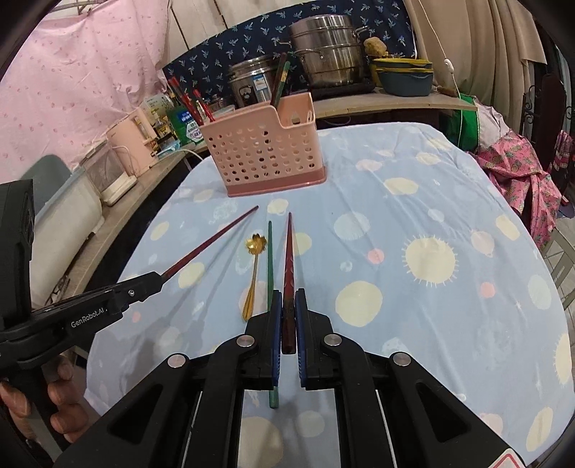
Checking: how far is the rice cooker at column 252, row 81 from the gold flower-bowl spoon at column 254, row 266? A rough figure will do. about 90 cm
If you stretched a string from the spot at pixel column 196, row 319 straight to the holder at column 264, row 158, how long would it be? A rough figure will do. about 26 cm
Camera-to-holder at column 264, row 158 range? A rough figure will do. about 34 cm
Estimate how far from the lens the rice cooker at column 252, row 81 is. A rough figure will do. about 78 cm
